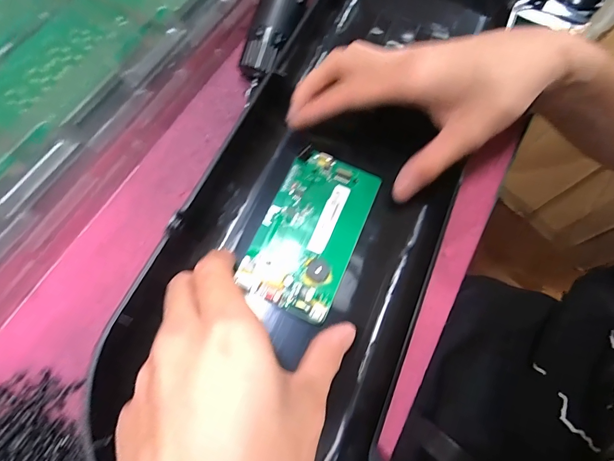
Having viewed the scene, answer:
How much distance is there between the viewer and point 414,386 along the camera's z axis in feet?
0.753

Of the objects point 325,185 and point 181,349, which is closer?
point 181,349

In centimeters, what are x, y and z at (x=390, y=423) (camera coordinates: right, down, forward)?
(4.8, 11.1, 21.9)

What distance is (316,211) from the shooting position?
25.0 centimetres

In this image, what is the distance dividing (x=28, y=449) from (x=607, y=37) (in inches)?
21.44

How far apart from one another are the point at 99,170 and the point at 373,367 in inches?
8.23

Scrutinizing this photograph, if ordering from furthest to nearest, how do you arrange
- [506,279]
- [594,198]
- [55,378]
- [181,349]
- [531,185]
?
[506,279], [531,185], [594,198], [55,378], [181,349]

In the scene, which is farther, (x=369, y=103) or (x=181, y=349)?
(x=369, y=103)

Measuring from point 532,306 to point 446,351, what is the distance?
0.373 feet

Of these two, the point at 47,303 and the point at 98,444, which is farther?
the point at 47,303

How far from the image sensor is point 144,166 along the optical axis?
10.41 inches

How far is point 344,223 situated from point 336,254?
0.023m

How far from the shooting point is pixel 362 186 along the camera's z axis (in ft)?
0.852

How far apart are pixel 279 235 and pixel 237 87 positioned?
5.12 inches

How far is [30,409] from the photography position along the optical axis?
19.9cm

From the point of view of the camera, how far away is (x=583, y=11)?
323 millimetres

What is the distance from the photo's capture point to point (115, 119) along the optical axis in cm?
23.7

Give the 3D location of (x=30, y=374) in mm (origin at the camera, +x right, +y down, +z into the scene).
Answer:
(-151, 78, 208)

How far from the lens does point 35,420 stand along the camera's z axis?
0.197m

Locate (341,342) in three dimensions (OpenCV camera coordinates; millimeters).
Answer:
(18, 59, 202)

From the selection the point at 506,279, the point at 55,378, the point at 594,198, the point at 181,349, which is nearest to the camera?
the point at 181,349

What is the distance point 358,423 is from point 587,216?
1.367ft

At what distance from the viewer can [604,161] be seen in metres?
0.337
